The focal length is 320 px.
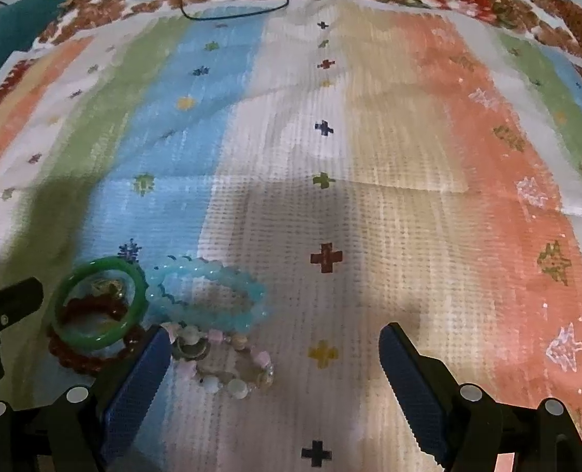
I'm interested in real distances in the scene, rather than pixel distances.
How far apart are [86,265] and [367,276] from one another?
19.5 cm

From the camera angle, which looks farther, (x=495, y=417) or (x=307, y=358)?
(x=307, y=358)

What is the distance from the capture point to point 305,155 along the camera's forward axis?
0.772 ft

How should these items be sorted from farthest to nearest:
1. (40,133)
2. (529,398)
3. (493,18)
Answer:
1. (493,18)
2. (40,133)
3. (529,398)

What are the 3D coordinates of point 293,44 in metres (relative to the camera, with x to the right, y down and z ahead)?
(0.005, -0.231, 0.334)

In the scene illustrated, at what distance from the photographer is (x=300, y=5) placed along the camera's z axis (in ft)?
1.330

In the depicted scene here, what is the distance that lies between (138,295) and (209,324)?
0.052 meters

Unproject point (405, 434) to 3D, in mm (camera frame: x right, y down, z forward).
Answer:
(63, 106, 140)

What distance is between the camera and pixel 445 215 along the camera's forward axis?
206 mm

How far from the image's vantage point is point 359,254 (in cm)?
19.3

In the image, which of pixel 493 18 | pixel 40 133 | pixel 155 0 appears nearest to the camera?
pixel 40 133

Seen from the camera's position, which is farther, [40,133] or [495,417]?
[40,133]

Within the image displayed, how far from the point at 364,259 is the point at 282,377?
3.36 inches

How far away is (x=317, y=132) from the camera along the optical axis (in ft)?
0.811

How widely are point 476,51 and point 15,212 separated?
604 mm

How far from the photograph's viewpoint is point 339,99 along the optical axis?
269 mm

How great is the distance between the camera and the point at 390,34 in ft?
1.154

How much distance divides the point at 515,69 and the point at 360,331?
0.446 meters

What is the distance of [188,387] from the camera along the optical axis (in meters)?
0.159

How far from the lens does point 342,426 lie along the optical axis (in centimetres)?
14.4

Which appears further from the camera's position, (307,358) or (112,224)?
(112,224)

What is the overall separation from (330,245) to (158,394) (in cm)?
13.8

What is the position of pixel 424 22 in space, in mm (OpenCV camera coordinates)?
(209, -333, 382)
